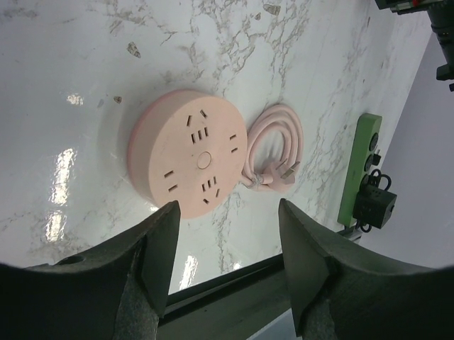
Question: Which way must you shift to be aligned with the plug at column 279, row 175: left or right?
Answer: Right.

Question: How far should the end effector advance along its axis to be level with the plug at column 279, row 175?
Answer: Roughly 0.120 m.

